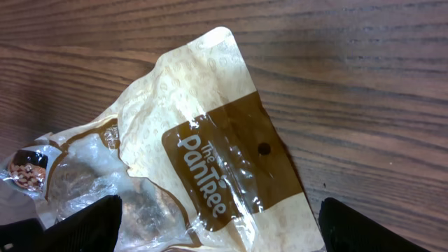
(1) From the wrist camera's point of view, how high or low is the beige snack bag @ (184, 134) relative to the gripper's aim (cm)? Use a full sentence.
Solution: In the gripper's frame, the beige snack bag sits relative to its pointing line, up or down, at 1cm up.
(2) How much more forward travel do the fingers need to be level with the beige snack bag (cm)? Use a full sentence.
Solution: The beige snack bag lies ahead of the gripper tips, along the gripper axis, by 5cm.
(3) How much lateral travel brings the tool tip in line with the beige snack bag (cm)? Use a full sentence.
Solution: With respect to the gripper tips, the lateral displacement of the beige snack bag is 2cm left.
